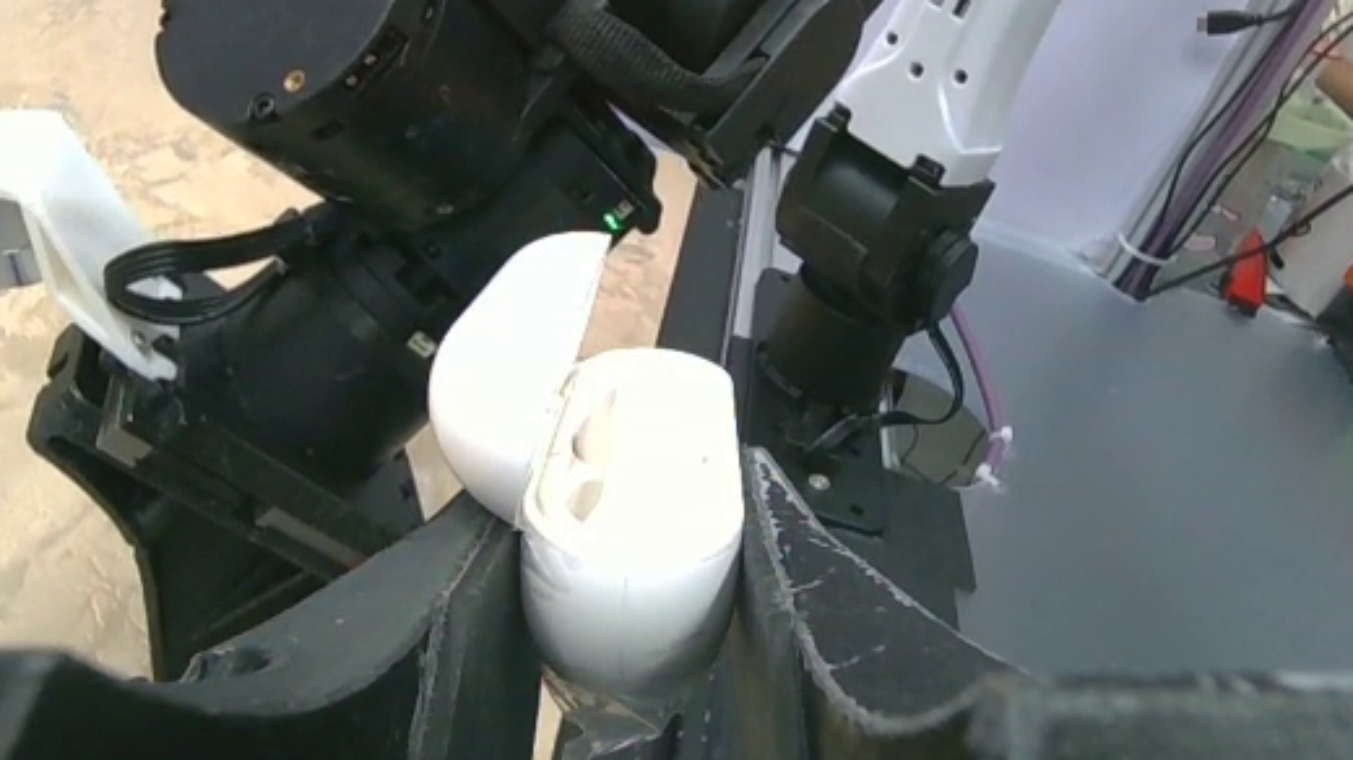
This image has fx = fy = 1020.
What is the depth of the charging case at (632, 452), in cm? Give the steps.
Real size ≈ 3.0 cm
Edge pixels: (500, 517), (732, 404)
Size in the image = √((732 − 500)² + (517 − 404)²) = 258 px
Distance from the camera = focal length × real size ÷ size in the image = 1020 × 3.0 ÷ 258 = 11.9 cm
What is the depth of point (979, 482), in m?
0.507
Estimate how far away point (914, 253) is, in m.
0.434
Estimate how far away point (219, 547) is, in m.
0.261
